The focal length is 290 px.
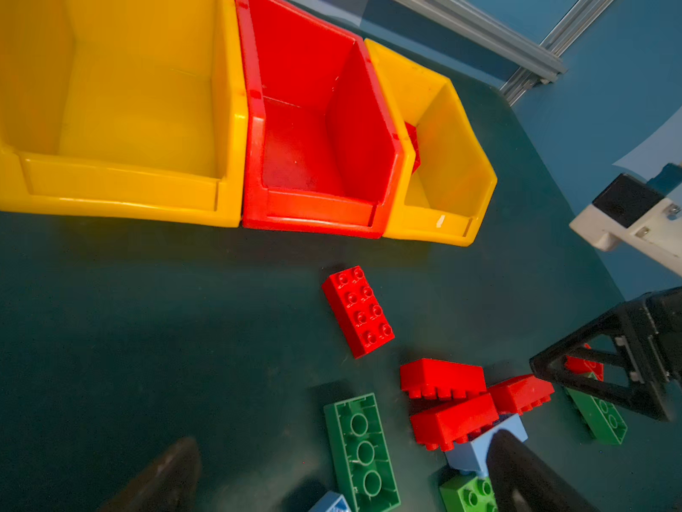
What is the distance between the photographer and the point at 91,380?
0.148m

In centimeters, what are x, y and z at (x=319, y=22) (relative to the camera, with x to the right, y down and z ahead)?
(-2.0, -19.2, 27.1)

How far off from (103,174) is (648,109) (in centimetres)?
77.8

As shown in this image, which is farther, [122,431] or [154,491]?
[122,431]

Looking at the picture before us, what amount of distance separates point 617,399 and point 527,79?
685 mm

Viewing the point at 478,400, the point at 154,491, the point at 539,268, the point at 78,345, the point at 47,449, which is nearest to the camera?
the point at 154,491

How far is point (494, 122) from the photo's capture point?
57.4 centimetres

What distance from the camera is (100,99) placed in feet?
0.739

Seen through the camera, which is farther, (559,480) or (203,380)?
(203,380)

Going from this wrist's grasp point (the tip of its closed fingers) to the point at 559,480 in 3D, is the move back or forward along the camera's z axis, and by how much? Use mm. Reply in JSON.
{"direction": "back", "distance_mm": 23}

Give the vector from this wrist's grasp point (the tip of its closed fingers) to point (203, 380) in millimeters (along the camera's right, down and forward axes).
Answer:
(-83, 13, 81)

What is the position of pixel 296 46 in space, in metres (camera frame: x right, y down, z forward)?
(-0.041, -0.179, 0.280)

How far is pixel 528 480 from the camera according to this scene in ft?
0.223

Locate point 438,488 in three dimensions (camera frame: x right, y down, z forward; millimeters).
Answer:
(74, 165, 204)

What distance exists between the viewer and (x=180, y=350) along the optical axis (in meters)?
0.173

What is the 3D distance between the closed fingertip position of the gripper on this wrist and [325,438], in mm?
112

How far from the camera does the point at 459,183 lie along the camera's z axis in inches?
12.52

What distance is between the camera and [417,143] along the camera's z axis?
367 mm

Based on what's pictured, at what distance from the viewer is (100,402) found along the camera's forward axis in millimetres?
146

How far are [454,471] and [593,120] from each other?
674 mm

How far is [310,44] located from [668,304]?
0.326 meters

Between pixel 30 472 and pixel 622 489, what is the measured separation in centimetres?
49.9

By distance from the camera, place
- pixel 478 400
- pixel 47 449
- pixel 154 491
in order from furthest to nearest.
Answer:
pixel 478 400, pixel 47 449, pixel 154 491

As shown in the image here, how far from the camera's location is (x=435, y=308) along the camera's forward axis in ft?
0.935

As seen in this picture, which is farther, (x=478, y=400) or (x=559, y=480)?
(x=478, y=400)

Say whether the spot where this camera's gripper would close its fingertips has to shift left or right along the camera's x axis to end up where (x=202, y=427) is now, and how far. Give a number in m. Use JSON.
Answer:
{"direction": "left", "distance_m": 0.080}

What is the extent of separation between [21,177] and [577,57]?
0.854 metres
